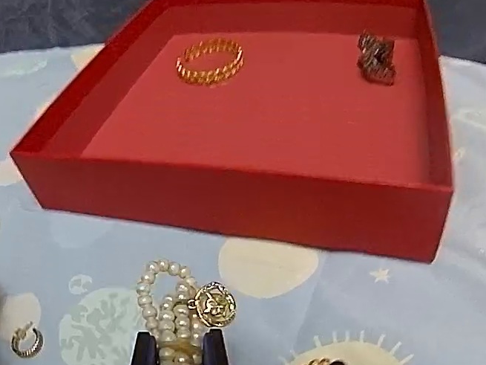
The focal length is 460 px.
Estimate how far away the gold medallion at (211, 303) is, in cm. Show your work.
Real span ≈ 1.5 cm
Endpoints: (198, 288), (229, 324)
Span in pixels = √((229 − 198)² + (324 − 288)²) = 48 px
Distance from the camera = focal length × real span / span in pixels = 460 × 1.5 / 48 = 14.4 cm
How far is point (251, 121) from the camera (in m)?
0.304
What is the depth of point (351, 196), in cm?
18.7
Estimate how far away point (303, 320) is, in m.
0.201
